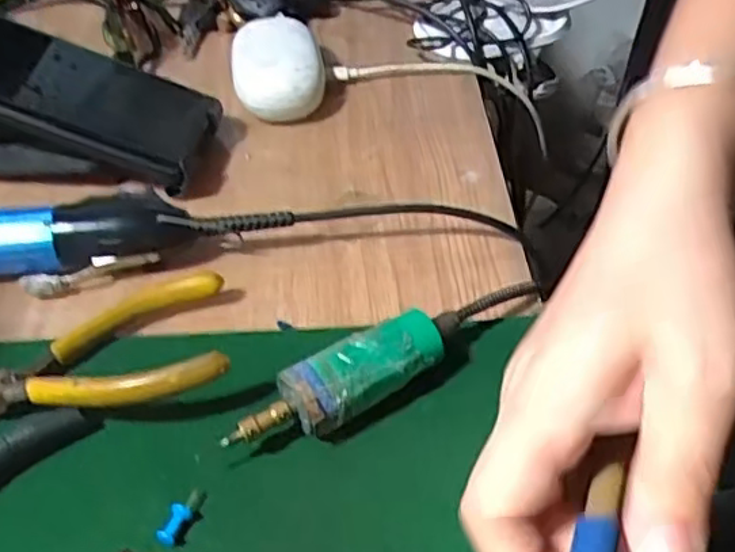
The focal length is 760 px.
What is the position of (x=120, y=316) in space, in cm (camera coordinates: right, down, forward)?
(-11.0, 1.8, 34.3)

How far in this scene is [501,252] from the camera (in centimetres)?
38.5

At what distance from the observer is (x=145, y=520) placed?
0.923ft

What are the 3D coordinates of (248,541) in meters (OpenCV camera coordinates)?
(-0.042, 0.095, 0.273)

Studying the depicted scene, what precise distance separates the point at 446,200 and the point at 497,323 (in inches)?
4.17

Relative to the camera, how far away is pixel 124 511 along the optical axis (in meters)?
0.28

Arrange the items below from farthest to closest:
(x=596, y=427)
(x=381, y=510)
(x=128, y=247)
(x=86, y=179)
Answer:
1. (x=86, y=179)
2. (x=128, y=247)
3. (x=381, y=510)
4. (x=596, y=427)

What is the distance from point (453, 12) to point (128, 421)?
0.37 m

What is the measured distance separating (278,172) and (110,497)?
21.1 cm

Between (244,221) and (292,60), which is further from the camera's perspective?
(292,60)

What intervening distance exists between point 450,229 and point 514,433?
0.683 ft

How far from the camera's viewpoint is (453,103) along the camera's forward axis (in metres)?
0.49

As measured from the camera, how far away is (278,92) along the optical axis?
45.4cm

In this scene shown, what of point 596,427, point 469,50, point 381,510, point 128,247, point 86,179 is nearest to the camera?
point 596,427

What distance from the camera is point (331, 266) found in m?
0.38

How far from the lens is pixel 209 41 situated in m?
0.56

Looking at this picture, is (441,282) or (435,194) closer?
(441,282)

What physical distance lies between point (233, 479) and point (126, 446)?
0.05 meters

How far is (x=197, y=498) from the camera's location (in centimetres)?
28.7

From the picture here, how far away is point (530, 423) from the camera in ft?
0.65

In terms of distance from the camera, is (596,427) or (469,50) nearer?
(596,427)

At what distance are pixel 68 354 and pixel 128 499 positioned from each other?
0.08 meters

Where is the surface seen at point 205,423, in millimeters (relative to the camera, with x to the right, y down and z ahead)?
(-65, 60, 310)
